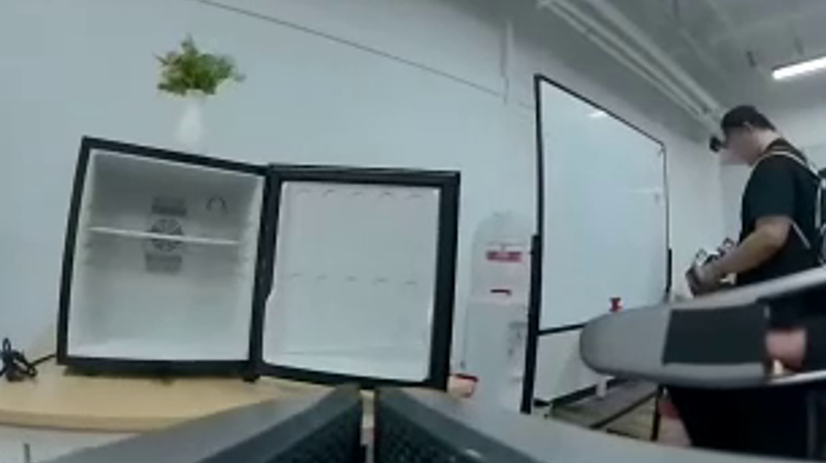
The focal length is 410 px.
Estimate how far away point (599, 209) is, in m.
1.545
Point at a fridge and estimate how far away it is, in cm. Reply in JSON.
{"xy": [196, 266], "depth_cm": 104.3}
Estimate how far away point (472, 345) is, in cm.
221.1
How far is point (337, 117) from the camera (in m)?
2.068
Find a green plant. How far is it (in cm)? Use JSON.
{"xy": [190, 74], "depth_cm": 102.6}
